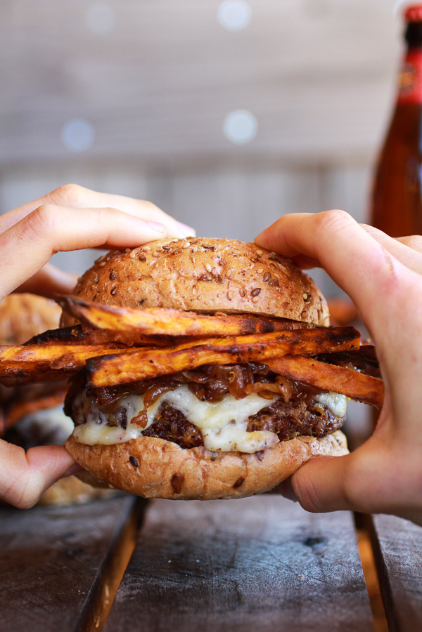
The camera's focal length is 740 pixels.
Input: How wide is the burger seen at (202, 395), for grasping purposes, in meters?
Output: 0.099m
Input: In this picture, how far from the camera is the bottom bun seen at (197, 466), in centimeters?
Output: Roughly 27.3cm from the viewpoint.
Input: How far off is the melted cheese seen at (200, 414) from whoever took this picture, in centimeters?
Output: The depth is 27.6cm.
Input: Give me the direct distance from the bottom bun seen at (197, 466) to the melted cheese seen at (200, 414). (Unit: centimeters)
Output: roughly 1.9cm
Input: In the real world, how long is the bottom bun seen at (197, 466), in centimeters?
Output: 9.9cm or so.
